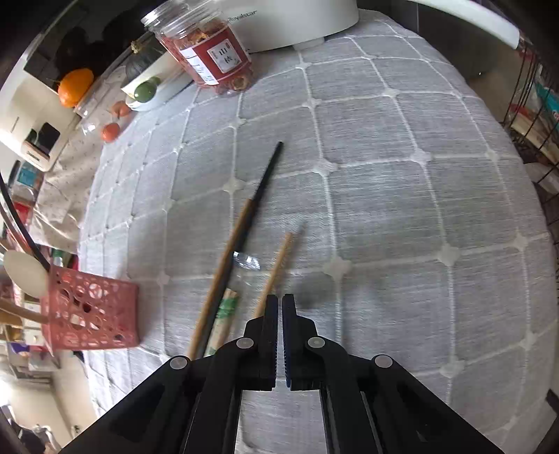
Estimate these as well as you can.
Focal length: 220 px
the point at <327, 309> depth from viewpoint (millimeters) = 121
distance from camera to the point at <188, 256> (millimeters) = 163
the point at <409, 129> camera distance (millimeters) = 124
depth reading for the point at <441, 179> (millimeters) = 110
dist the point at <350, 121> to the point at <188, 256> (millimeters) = 168
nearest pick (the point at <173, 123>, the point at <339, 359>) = point at <339, 359>
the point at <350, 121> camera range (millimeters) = 141
